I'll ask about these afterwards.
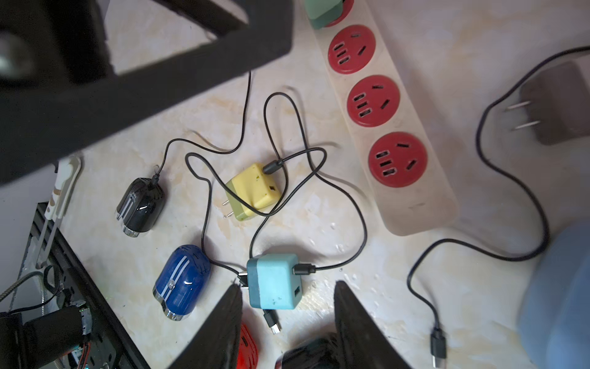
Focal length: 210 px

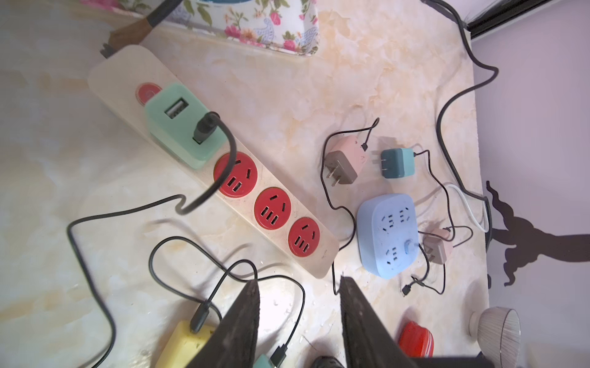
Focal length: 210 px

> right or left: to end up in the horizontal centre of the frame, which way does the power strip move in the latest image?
right
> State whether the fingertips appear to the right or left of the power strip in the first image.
left
